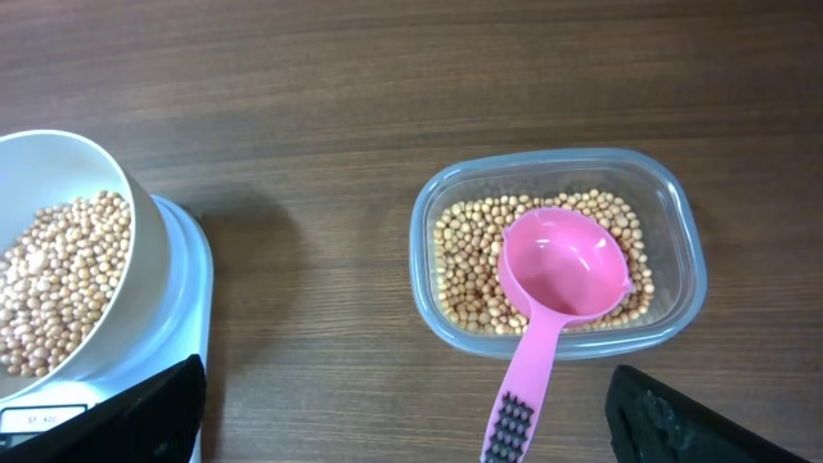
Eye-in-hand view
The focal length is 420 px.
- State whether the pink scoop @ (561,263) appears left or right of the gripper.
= right
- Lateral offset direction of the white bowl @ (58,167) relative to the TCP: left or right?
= left
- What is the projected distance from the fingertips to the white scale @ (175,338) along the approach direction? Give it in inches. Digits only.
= 6.5
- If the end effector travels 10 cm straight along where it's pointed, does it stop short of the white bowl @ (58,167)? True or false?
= True
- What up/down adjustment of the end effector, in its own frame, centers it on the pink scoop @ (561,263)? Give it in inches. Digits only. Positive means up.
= -2.4
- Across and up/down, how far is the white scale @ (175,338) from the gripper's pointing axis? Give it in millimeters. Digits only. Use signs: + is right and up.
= -167, -122
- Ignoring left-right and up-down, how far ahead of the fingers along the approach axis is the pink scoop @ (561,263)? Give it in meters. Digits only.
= 0.168
